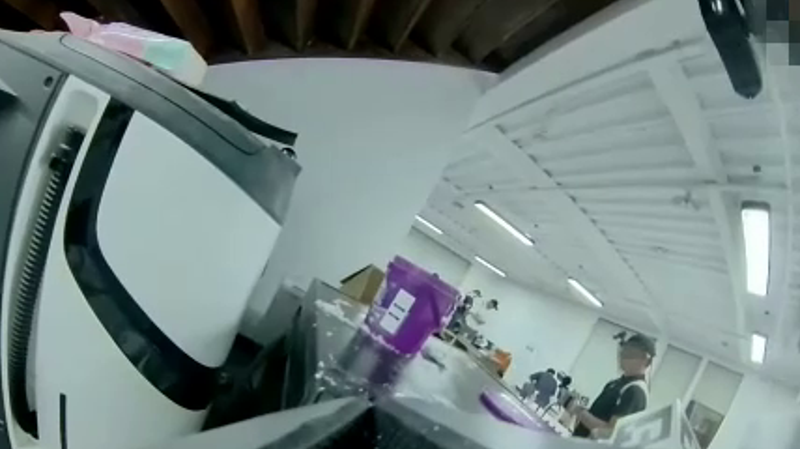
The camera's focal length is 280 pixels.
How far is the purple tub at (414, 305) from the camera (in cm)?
55.6
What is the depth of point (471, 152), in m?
3.103
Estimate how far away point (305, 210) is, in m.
1.607
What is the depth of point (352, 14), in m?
1.081
